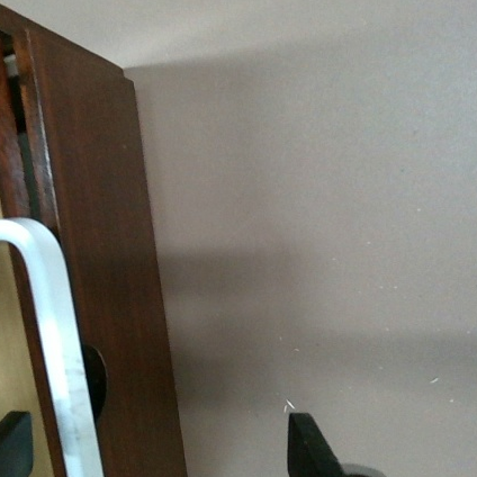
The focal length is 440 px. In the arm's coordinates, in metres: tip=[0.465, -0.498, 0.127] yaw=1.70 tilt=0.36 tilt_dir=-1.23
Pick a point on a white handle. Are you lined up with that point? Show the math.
White handle: pixel (39, 249)
Spot straight below the gripper: (242, 330)
Gap right in the image ≈ -0.034 m
Gap up in the image ≈ 0.072 m
Image right, in the arm's axes = (cos(yaw), sin(yaw)) = (cos(1.70), sin(1.70)) = (-0.129, 0.992)
Image up, in the arm's axes = (-sin(yaw), cos(yaw)) = (-0.992, -0.129)
Move = gap right * image right + gap up * image up = -0.034 * (-0.129, 0.992) + 0.072 * (-0.992, -0.129) = (-0.067, -0.043) m
Target = tip + move = (0.465, -0.498) + (-0.067, -0.043) = (0.398, -0.541) m
Length of the move = sqrt((-0.067)^2 + (-0.043)^2) = 0.080 m
Lined up (within 0.02 m)? 0.080 >= 0.02, so no
